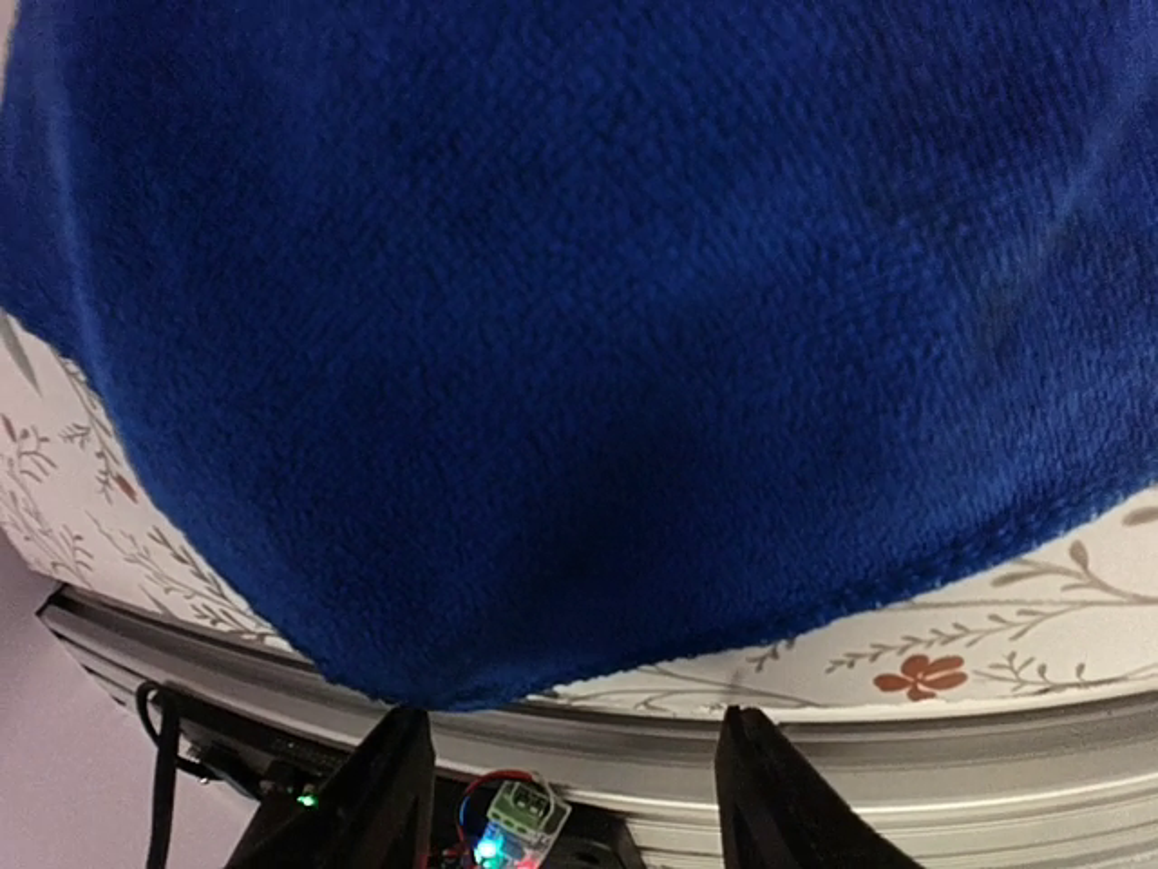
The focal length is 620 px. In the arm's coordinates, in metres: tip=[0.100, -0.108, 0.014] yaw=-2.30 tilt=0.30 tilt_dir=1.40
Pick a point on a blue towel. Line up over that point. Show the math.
Blue towel: at (569, 339)
Where the gripper would land: (592, 681)
Offset right in the image ≈ -0.001 m
Offset up in the image ≈ 0.070 m
Image right, in the arm's axes = (cos(yaw), sin(yaw)) = (cos(-2.30), sin(-2.30)) = (-0.666, -0.746)
Image up, in the arm's axes = (-sin(yaw), cos(yaw)) = (0.746, -0.666)
Move = offset right * image right + offset up * image up = -0.001 * (-0.666, -0.746) + 0.070 * (0.746, -0.666) = (0.053, -0.046) m
Target = tip + move = (0.100, -0.108) + (0.053, -0.046) = (0.153, -0.154) m
Distance to move = sqrt(0.053^2 + (-0.046)^2) = 0.070 m
Already lined up (within 0.02 m)? 0.070 >= 0.02, so no
